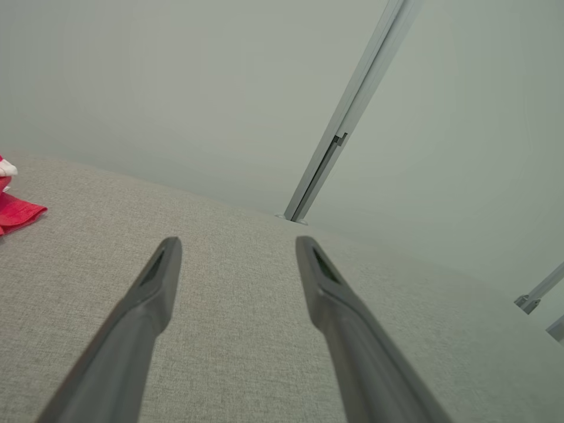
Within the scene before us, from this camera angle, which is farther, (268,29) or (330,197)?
(330,197)

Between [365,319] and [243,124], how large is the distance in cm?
67.1

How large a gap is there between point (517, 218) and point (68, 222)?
119.8 cm

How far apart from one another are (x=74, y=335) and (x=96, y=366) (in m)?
0.170

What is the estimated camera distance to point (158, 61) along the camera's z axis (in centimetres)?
58.9

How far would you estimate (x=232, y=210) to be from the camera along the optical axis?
17.79 inches

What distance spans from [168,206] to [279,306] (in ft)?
0.664

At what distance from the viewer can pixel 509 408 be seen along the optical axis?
315 millimetres

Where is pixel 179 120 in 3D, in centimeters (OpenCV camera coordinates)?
(-23.8, -21.2, 65.5)

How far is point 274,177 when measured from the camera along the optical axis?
77.2 centimetres

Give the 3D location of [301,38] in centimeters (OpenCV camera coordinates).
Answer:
(4.1, -36.6, 62.7)

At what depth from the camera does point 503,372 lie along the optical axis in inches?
14.46

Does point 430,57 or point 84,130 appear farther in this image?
point 430,57

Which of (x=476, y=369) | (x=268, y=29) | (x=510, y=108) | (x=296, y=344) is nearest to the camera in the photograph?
(x=296, y=344)

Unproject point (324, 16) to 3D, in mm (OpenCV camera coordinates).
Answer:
(87, -403, 617)

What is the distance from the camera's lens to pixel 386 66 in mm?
694

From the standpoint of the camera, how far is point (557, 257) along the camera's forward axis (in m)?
1.099

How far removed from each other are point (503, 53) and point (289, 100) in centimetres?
51.1

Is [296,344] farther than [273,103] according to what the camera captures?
No

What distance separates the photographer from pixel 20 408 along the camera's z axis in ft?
0.444

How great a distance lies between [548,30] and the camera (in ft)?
2.330

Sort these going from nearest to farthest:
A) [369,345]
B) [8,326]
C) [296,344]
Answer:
[369,345], [8,326], [296,344]

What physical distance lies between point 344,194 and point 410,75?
32.5 cm
